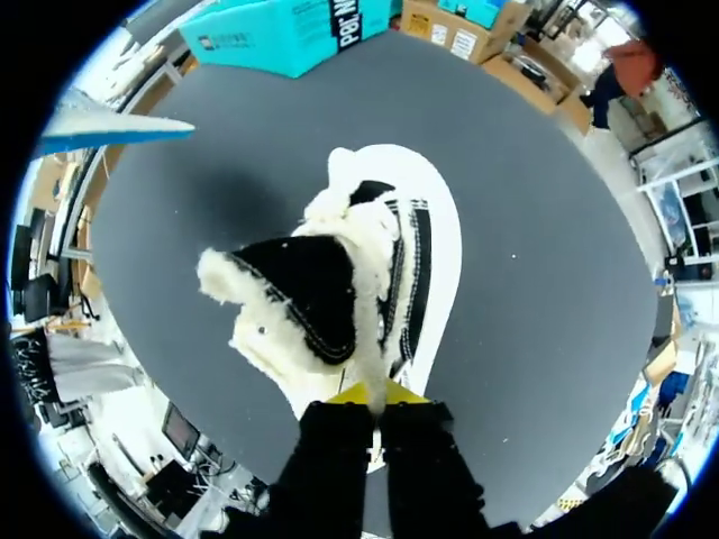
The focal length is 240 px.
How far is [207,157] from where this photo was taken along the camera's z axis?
0.697ft

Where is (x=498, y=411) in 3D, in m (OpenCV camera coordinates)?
(0.139, 0.140, 0.212)

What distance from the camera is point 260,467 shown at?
0.20 meters

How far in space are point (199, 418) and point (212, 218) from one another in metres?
0.25

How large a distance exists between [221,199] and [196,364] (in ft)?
0.64

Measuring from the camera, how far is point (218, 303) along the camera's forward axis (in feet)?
0.69

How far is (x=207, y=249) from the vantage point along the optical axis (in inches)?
8.29

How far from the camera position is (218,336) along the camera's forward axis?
209 mm

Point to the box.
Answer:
(292, 35)

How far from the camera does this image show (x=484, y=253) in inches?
8.50

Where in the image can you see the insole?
[107, 129]

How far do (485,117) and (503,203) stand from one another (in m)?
0.13

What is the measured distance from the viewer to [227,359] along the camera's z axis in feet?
0.68

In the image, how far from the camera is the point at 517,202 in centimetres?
21.9

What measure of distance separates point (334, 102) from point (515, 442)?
47.9 cm

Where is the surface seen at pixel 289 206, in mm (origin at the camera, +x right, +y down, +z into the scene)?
(-85, -80, 213)
